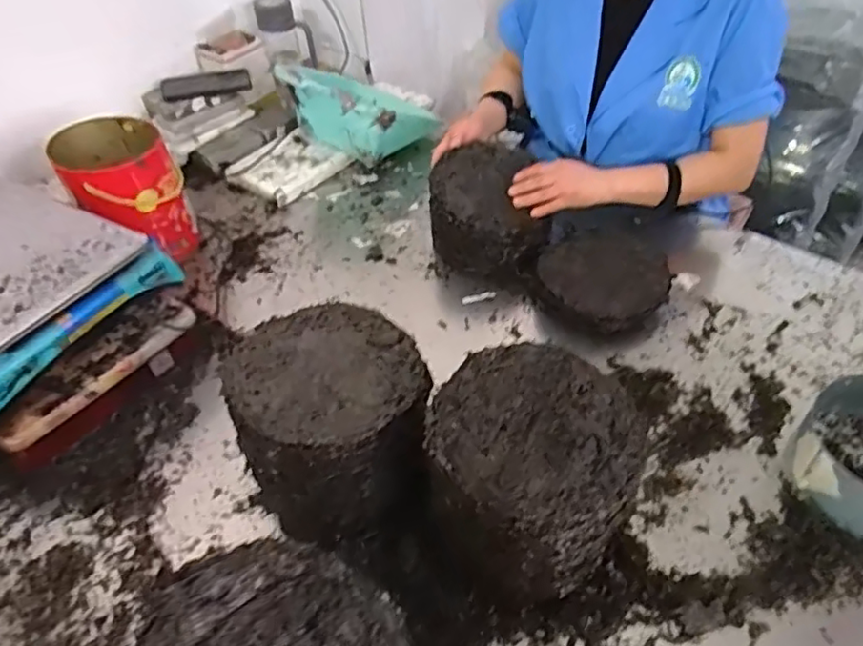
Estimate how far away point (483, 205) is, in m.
0.949
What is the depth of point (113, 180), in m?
0.923
